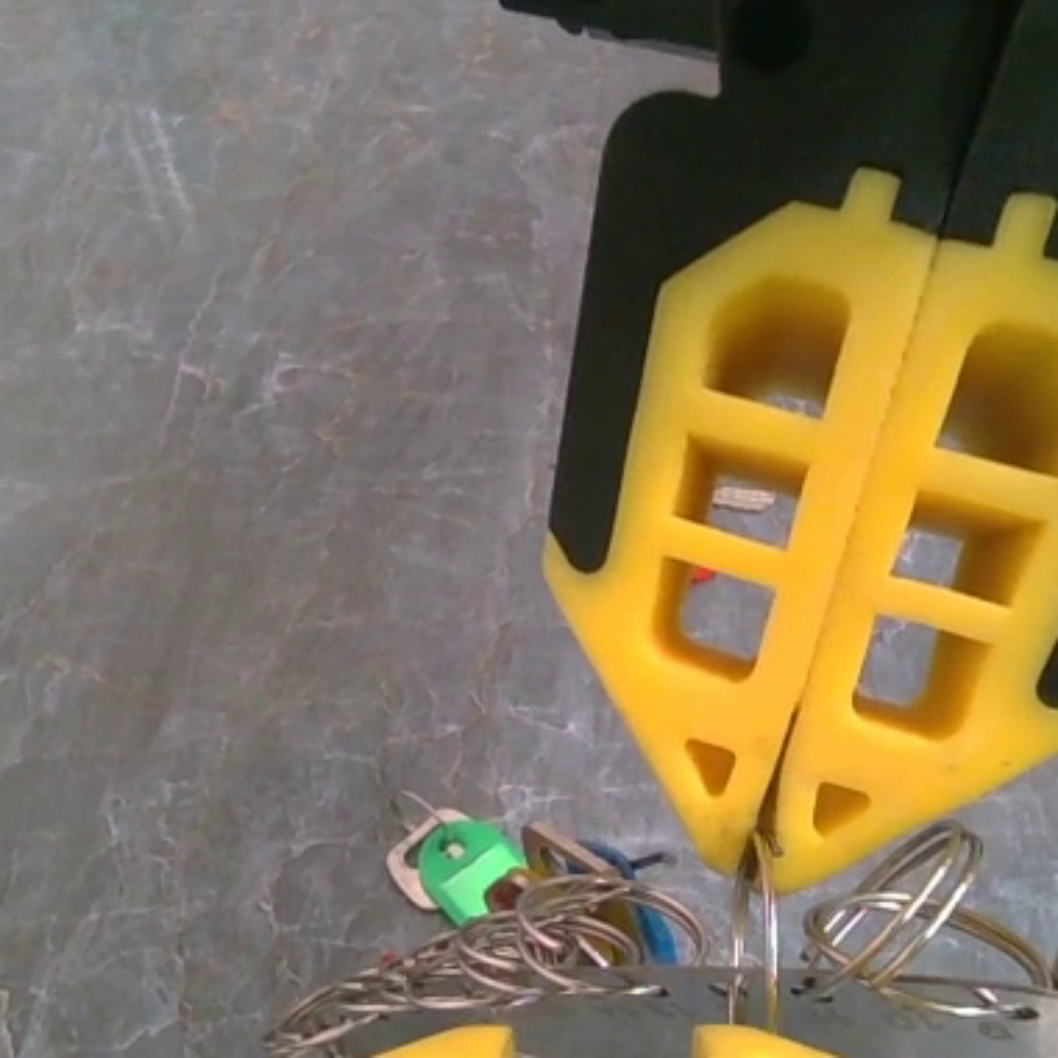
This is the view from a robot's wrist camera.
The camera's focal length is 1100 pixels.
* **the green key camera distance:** 25.9 centimeters
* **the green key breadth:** 2.3 centimeters
